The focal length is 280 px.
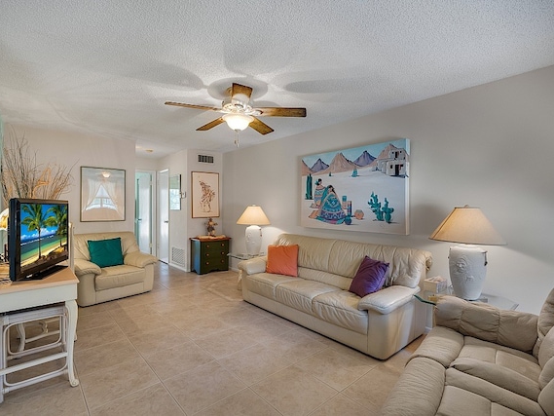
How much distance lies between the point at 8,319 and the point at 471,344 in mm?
3143

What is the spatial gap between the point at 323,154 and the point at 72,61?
2849 mm

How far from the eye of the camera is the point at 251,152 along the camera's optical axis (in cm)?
529

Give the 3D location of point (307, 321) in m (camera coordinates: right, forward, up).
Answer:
(0.33, 3.06, -1.23)

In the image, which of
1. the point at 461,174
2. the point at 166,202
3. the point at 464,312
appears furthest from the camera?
the point at 166,202

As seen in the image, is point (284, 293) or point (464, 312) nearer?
point (464, 312)

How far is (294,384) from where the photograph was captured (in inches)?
85.1

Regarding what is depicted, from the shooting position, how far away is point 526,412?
1.25 metres

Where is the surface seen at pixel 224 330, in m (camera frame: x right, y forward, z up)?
(-0.57, 3.05, -1.32)

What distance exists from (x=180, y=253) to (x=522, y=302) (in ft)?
17.5

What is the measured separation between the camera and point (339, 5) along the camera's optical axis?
1583 millimetres

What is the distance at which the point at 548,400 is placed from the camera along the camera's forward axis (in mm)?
1220

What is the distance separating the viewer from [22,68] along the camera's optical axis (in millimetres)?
2307

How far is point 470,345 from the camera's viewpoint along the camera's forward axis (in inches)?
74.3

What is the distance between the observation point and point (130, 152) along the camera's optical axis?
4932mm

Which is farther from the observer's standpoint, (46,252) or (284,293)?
(284,293)

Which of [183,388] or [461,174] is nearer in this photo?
[183,388]

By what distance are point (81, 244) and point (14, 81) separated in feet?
7.86

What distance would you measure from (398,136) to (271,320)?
2.56 m

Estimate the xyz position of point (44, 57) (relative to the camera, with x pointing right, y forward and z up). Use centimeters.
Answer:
(-178, 214, 114)

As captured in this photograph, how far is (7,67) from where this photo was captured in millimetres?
2288

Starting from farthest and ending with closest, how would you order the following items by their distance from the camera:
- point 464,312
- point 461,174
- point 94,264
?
point 94,264 > point 461,174 > point 464,312

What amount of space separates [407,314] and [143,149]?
17.6 feet
